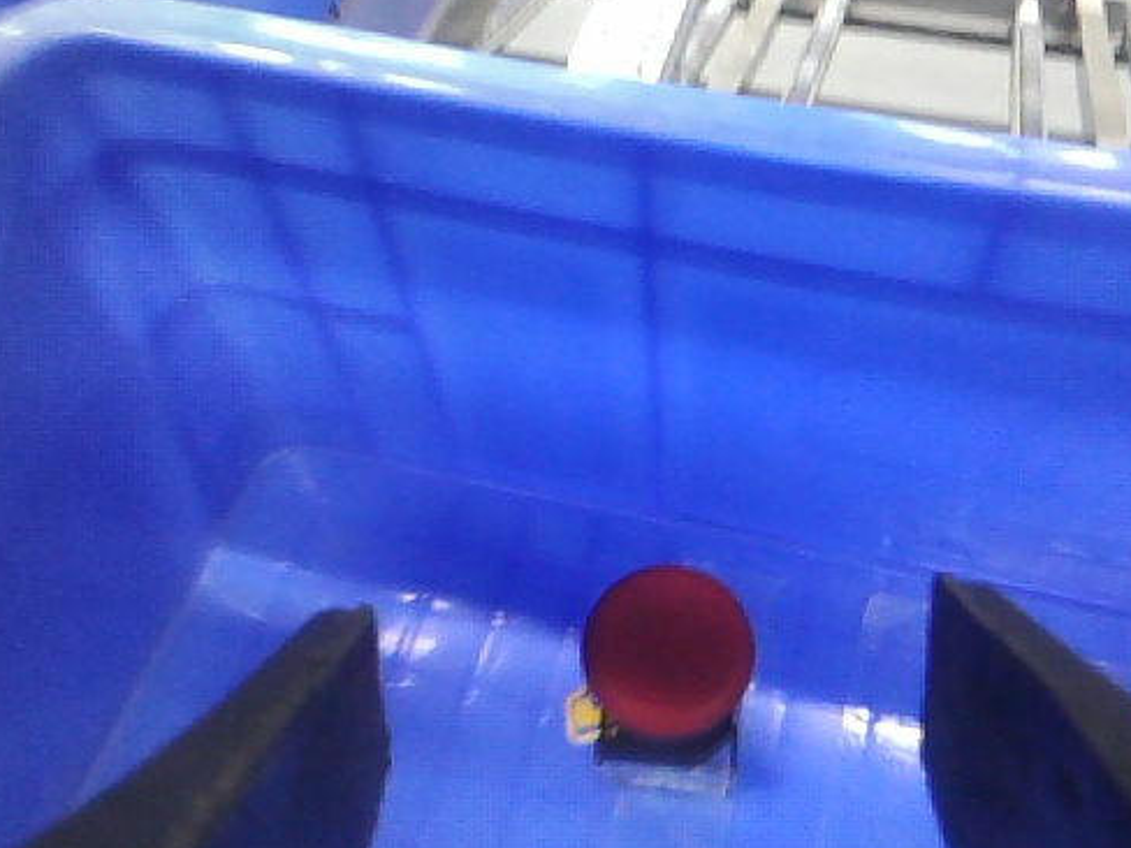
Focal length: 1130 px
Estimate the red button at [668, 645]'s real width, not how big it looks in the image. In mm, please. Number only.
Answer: 36
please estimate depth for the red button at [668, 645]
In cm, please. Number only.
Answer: 23.9
